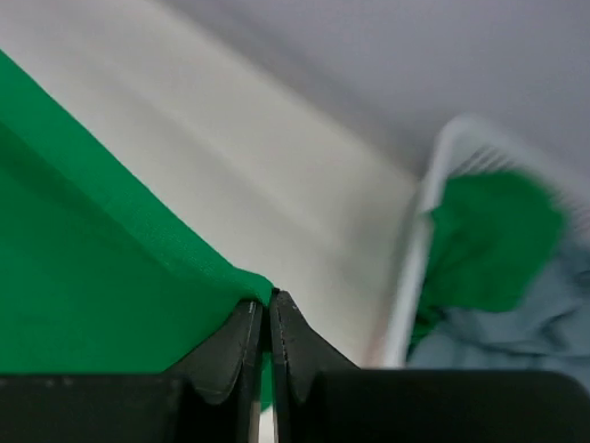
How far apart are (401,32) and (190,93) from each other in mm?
204

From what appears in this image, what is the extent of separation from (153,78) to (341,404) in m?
0.434

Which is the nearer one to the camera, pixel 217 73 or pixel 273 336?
pixel 273 336

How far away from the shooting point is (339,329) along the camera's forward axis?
16.10 inches

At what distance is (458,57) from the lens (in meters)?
0.416

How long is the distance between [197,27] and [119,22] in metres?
0.078

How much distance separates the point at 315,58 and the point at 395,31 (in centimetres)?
9.4

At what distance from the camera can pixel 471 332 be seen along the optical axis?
0.373m

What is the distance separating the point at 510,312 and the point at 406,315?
4.03 inches

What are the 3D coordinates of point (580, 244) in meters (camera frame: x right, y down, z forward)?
(0.245, 0.020, 0.400)

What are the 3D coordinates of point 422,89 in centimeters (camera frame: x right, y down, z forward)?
(12.7, -13.1, 46.0)

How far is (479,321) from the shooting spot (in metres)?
0.367

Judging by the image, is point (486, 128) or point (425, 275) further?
point (486, 128)

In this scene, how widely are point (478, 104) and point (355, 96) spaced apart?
0.409 feet

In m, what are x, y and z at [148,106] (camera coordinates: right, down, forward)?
(-0.135, -0.106, 0.411)

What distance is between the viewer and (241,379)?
0.254 ft

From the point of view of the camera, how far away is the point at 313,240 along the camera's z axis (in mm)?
430

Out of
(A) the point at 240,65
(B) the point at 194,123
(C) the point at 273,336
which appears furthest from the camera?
(A) the point at 240,65

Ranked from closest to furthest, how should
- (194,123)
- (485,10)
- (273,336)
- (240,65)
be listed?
(273,336)
(485,10)
(194,123)
(240,65)

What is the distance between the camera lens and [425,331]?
1.261 feet

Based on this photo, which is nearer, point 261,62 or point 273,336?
point 273,336

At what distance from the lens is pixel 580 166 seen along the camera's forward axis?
44.6 centimetres

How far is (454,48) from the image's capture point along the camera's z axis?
16.16 inches
